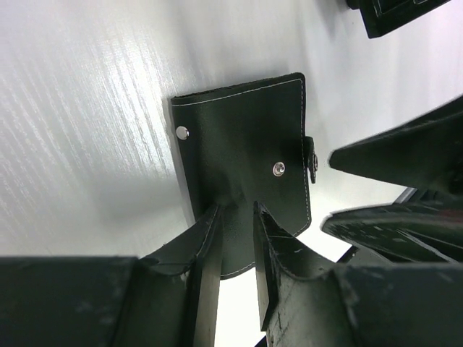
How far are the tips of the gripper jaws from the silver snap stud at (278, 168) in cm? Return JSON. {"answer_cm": 3.9}
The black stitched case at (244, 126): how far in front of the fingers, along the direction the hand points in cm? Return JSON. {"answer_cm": 3.2}
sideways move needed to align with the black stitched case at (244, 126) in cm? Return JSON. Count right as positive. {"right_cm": 0.4}
